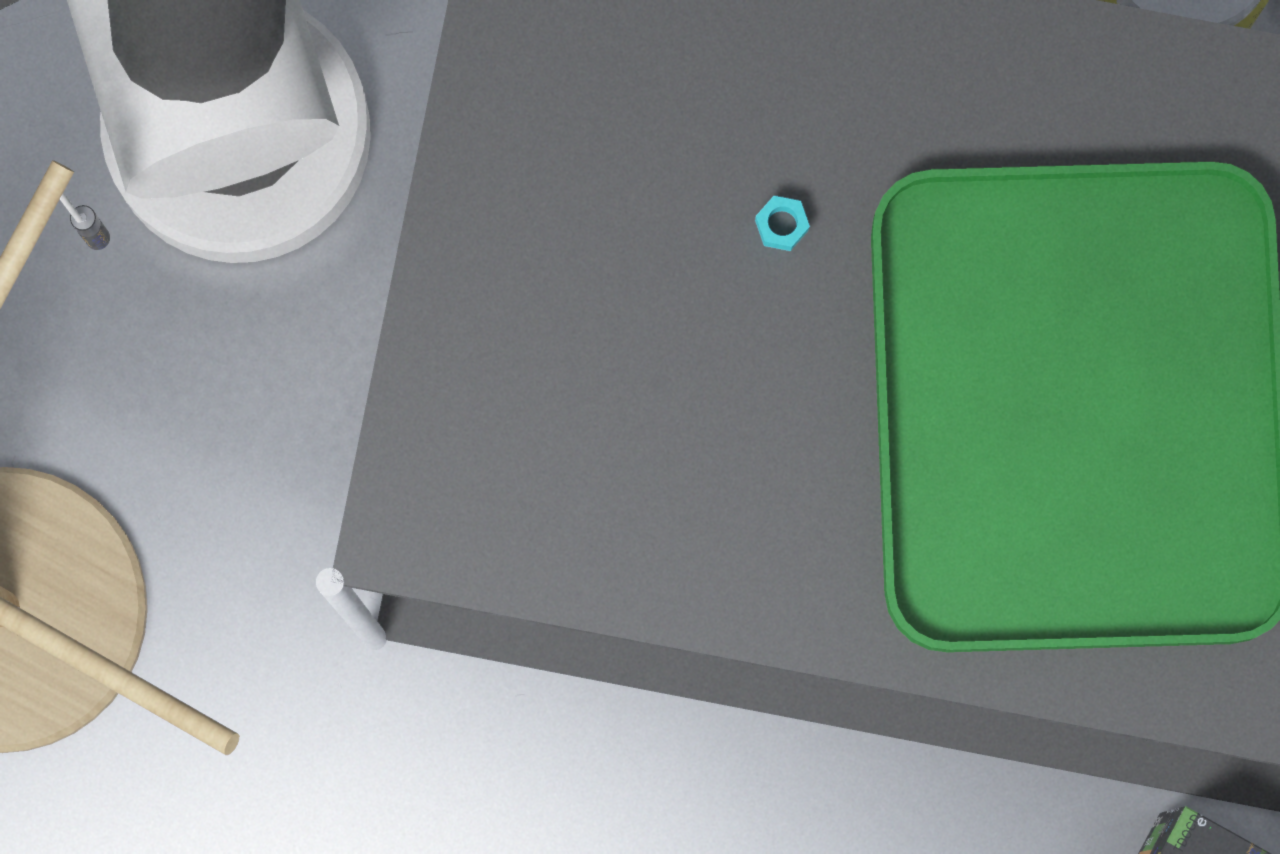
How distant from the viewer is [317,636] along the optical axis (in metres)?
1.83

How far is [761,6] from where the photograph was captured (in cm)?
158.3

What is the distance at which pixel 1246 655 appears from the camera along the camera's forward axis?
1.55m

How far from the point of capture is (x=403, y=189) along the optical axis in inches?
73.06

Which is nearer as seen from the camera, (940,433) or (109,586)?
(940,433)

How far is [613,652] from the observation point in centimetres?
181.7

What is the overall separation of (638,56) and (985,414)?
0.20m

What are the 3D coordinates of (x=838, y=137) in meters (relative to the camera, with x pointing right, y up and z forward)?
(0.082, 0.119, 1.575)

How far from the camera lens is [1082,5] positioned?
5.194 ft

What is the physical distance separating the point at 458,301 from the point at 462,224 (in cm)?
3.2

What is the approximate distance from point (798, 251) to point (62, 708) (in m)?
0.46

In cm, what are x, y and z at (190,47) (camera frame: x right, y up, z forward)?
(-18.1, 15.3, 154.1)

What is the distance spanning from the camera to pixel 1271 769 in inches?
71.26

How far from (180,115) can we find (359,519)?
20.2cm

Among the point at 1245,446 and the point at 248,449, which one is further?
the point at 248,449

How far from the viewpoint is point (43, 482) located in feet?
5.98

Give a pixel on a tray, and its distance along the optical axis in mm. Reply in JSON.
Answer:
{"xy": [1078, 406], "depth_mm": 1557}

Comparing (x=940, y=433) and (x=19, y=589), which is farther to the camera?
(x=19, y=589)
